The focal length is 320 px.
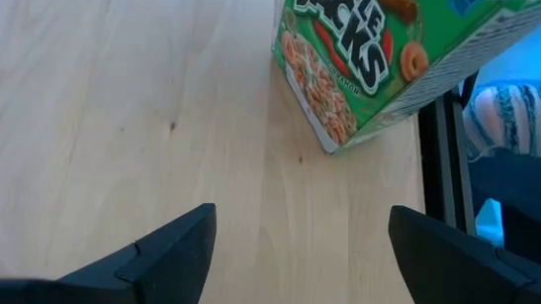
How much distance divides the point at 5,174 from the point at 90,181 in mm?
37

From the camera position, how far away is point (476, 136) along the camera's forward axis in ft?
1.637

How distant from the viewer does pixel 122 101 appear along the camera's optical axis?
16.7 centimetres

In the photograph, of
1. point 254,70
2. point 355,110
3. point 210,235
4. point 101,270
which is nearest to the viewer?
point 101,270

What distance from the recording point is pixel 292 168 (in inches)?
6.84

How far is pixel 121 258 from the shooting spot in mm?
66

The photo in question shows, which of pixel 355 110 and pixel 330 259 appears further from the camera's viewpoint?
pixel 330 259

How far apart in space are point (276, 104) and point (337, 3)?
0.074m

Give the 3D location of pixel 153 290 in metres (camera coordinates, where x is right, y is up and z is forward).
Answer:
(-0.024, -0.028, 0.064)

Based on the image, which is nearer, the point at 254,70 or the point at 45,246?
the point at 45,246

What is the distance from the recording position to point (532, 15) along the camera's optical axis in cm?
7.5

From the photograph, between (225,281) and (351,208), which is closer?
(225,281)

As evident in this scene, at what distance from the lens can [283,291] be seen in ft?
0.503

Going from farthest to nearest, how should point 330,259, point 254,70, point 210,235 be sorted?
point 254,70 → point 330,259 → point 210,235

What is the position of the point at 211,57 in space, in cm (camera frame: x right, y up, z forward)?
(-3.4, 5.4, 18.5)

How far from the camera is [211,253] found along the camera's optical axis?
0.099 metres

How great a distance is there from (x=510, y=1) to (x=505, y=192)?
1.877 feet

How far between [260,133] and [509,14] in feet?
0.404

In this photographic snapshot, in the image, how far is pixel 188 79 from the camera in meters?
0.178

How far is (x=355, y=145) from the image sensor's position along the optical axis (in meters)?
0.185

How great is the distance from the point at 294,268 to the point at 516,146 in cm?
48.4

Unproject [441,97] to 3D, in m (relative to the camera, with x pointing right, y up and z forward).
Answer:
(0.110, 0.035, 0.205)

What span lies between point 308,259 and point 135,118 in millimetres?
115
